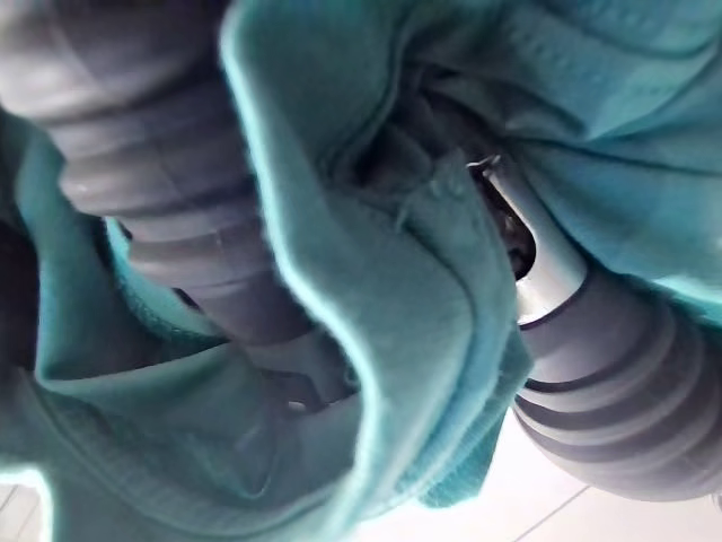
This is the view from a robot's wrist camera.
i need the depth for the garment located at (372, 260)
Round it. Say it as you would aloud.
Five centimetres
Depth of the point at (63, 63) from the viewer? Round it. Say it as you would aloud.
Four centimetres
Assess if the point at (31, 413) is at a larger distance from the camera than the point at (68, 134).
Yes
